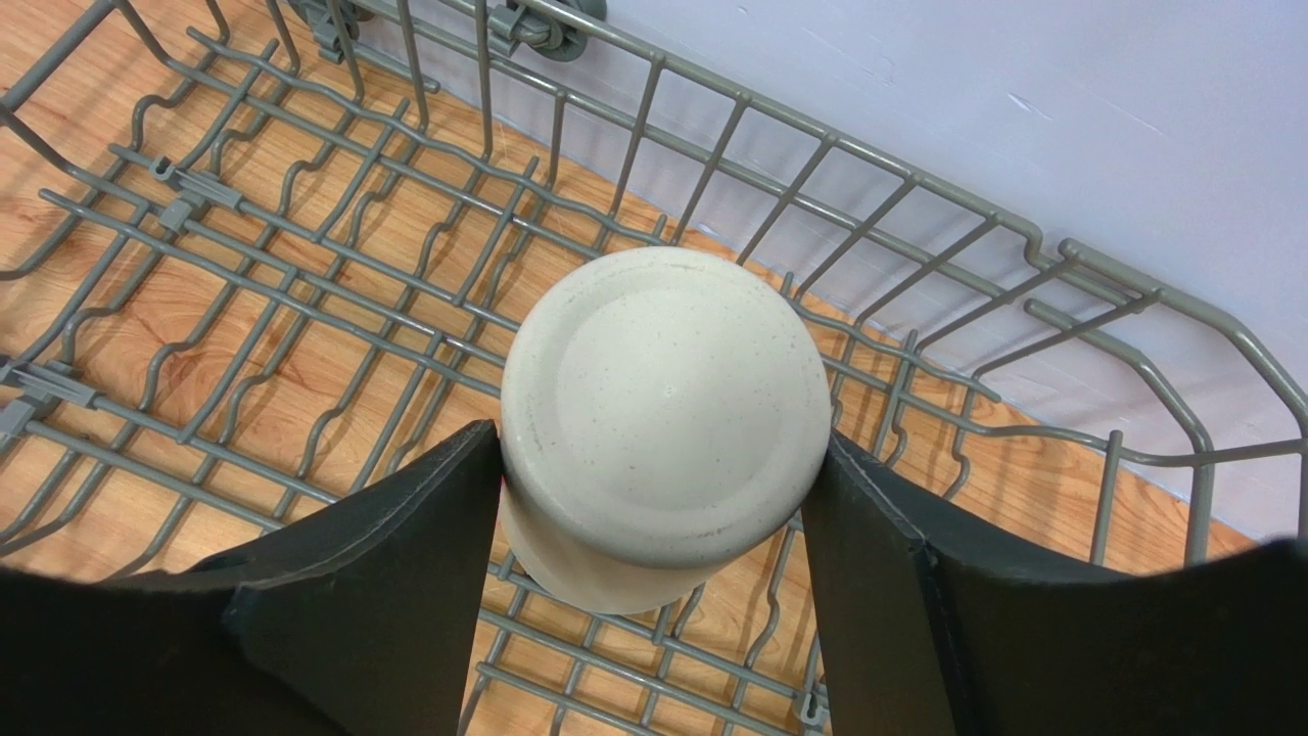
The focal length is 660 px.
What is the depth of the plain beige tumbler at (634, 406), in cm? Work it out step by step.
True size ≈ 5.9 cm
Edges: (551, 288), (741, 556)
Size in the image = √((741 − 551)² + (556 − 288)²) = 329 px
Depth = focal length × true size / size in the image = 660 × 5.9 / 329 = 11.8 cm
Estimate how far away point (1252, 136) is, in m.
0.161
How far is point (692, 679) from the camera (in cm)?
23.9
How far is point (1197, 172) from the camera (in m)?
0.174
